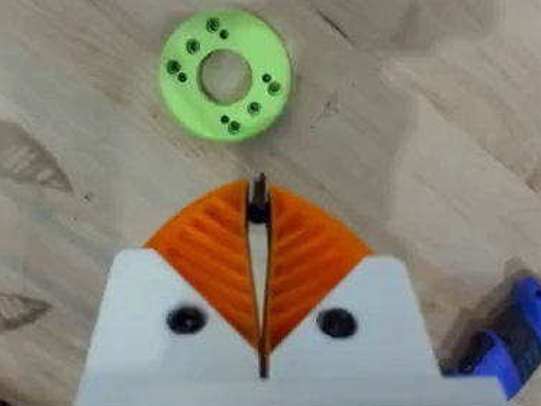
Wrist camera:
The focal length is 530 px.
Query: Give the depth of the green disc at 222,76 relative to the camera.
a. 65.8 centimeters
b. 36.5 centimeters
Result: b.
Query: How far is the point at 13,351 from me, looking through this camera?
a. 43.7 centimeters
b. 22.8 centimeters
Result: a.
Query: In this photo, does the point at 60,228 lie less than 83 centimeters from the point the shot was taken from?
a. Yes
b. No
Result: a.
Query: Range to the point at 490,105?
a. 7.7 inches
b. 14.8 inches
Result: b.
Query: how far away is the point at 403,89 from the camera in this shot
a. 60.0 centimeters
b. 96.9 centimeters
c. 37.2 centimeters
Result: c.
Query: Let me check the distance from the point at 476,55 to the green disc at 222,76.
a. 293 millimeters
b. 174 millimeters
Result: b.
